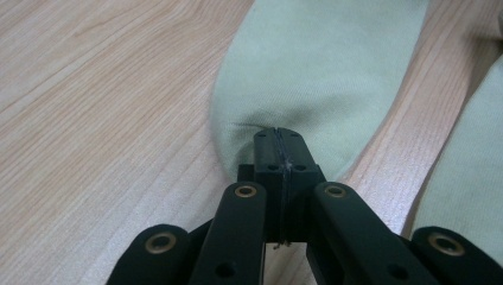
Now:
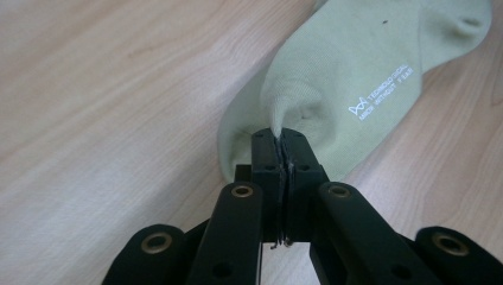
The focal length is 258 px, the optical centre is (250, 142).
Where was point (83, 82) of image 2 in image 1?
[21, 71]
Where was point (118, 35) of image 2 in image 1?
[63, 16]
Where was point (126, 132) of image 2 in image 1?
[68, 120]
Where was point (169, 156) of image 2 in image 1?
[121, 141]
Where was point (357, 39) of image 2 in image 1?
out of view
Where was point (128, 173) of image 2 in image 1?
[69, 170]
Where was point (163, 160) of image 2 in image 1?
[113, 148]
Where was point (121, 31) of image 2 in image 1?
[67, 11]
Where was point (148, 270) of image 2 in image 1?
on the gripper
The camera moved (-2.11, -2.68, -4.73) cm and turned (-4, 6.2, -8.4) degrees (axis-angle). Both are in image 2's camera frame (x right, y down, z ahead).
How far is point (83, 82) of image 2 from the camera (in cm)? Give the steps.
Match in image 1: (21, 71)
Lens distortion: small
With the camera's turn undone = (21, 71) rotated by (4, -6.2, 8.4) degrees = (-26, 2)
Parallax in x = -26 - 83 = -109 px
Pixels from centre = -26 - 250 = -276 px
Depth = (focal length × move right - pixels from centre × move ahead) / parallax = (258 × (-2.11) - (-276) × (-4.73)) / (-109) = (-544.38 - 1305.48) / (-109) = -1849.86 / (-109) = 17.0 cm
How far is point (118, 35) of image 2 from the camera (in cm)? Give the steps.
Match in image 1: (63, 16)
Lens distortion: small
With the camera's turn undone = (63, 16) rotated by (4, -6.2, 8.4) degrees = (32, -52)
Parallax in y = -52 - 35 = -87 px
Pixels from centre = -52 - 142 = -194 px
Depth = (focal length × move down - pixels from centre × move ahead) / parallax = (258 × (-2.68) - (-194) × (-4.73)) / (-87) = (-691.44 - 917.62) / (-87) = -1609.06 / (-87) = 18.5 cm
